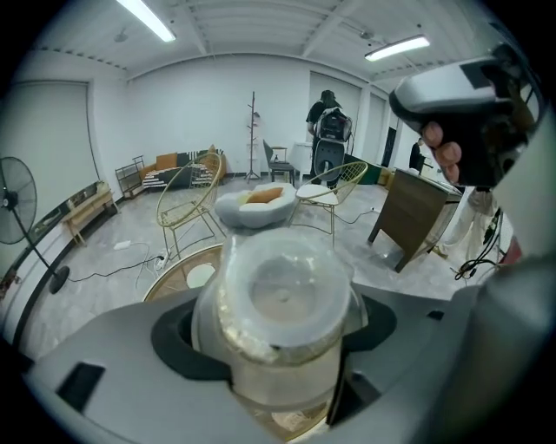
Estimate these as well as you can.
- From the camera, how far is the surface at (360, 128) in m?
- Estimated at 2.90 metres.
- Quick one: the surface at (177, 130) or the surface at (243, 204), which is farther out from the camera?
- The surface at (177, 130), by depth.
- How far from the surface at (243, 204) is the surface at (268, 174) in m?
- Roughly 2.17 metres.
- Give the depth of the surface at (362, 149) relative to the camera. Answer in m.
- It's roughly 3.14 metres from the lens.
- Looking at this photo, what's the depth of the surface at (268, 174) in m?
- Looks like 3.06 metres.
- How far back from the lens is the surface at (248, 105) in m?
- The depth is 1.97 metres.
- Straight-line distance, the surface at (250, 182) to the surface at (248, 105) in m?
- Looks like 1.53 metres.
- the depth at the surface at (250, 182) in m?
- Looks like 2.58 metres.
